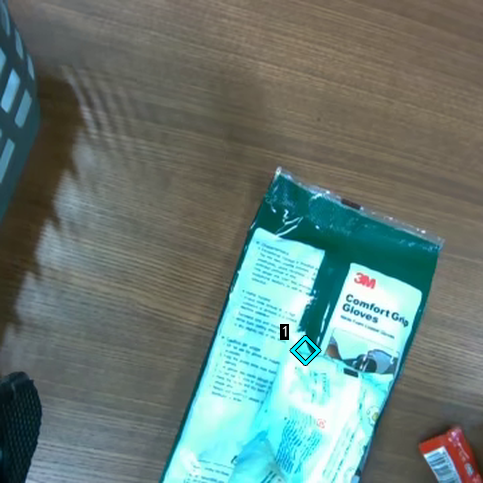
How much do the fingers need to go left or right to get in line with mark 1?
Probably 1.0 in right.
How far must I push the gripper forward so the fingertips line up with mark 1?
Still 5.7 in.
